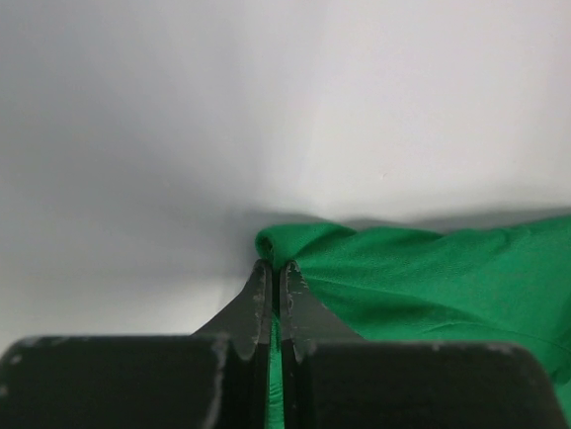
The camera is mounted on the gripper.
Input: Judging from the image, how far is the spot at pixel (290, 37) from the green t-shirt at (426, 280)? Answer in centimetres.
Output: 11.6 centimetres
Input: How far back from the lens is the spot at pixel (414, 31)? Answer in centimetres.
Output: 13.7 centimetres
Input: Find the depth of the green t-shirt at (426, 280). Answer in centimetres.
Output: 17.1 centimetres
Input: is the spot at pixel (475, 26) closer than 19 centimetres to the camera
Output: yes
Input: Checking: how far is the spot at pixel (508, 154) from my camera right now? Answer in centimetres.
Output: 17.5 centimetres
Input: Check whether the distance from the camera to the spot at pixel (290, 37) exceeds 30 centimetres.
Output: no
